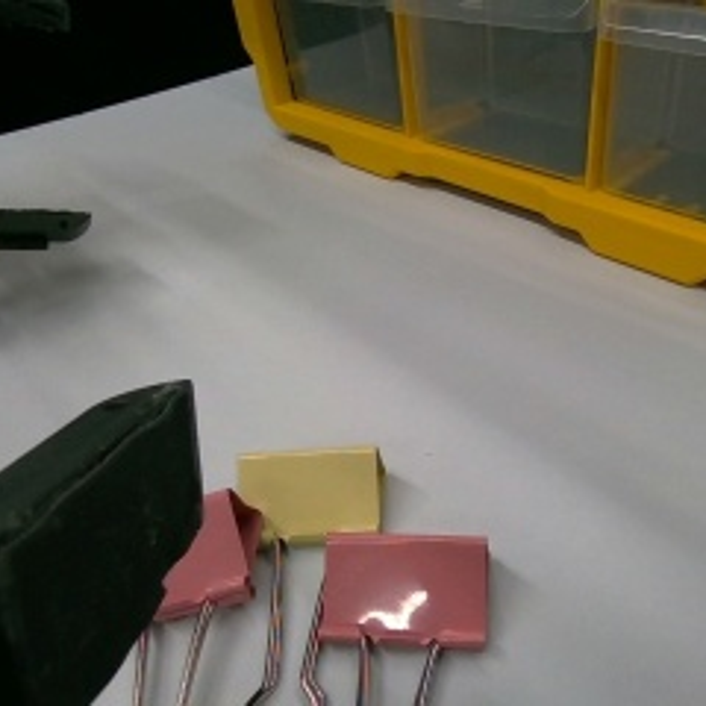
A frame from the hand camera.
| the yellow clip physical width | 3 centimetres |
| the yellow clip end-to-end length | 4 centimetres |
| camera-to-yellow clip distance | 18 centimetres |
